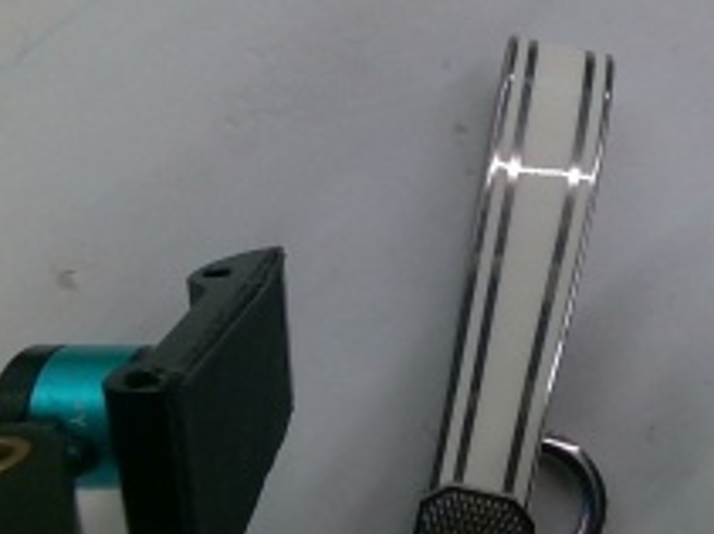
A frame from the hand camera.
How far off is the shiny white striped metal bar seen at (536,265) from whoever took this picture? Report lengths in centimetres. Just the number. 11.1
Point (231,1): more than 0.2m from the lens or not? no
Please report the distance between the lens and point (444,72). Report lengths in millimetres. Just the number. 132
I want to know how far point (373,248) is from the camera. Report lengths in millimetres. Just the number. 125
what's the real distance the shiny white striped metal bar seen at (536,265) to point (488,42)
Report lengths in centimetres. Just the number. 4.7
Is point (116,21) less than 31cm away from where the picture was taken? yes
